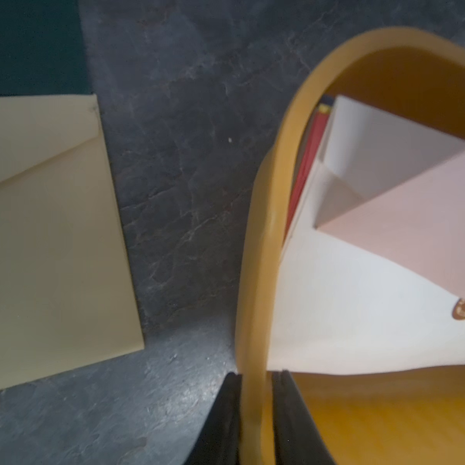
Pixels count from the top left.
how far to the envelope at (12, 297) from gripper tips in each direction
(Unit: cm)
10 cm left, 2 cm up, 2 cm forward.
